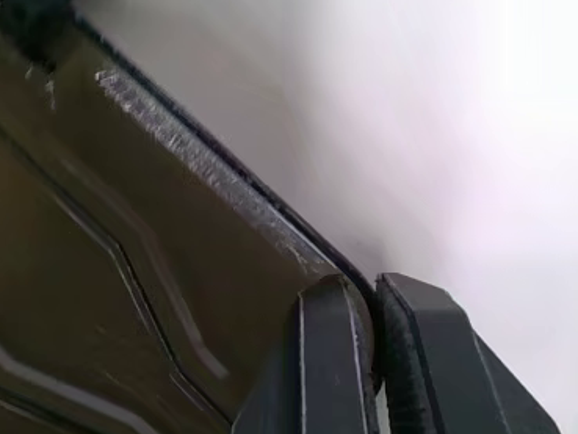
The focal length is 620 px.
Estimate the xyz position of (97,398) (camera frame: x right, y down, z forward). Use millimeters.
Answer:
(-30, 29, 95)

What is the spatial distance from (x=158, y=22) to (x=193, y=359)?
0.060 meters

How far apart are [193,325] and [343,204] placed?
33mm

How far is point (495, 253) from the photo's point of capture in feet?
0.347

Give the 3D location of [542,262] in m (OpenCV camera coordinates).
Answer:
(0.043, 0.008, 0.105)

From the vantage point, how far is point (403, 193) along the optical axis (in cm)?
10.8

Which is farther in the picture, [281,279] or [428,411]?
[281,279]

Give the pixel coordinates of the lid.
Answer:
(16, 245)

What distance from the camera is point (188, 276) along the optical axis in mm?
98

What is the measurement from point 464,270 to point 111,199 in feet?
0.197

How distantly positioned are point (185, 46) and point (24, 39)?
27 mm

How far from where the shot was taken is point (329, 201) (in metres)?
0.107

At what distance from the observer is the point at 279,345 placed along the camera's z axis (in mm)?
77

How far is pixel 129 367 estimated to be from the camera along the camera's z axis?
0.313 feet

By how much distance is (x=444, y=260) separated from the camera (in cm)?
10.6

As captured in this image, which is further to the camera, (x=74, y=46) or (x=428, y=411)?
(x=74, y=46)

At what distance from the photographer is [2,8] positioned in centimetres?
10.6

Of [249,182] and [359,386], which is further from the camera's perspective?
[249,182]
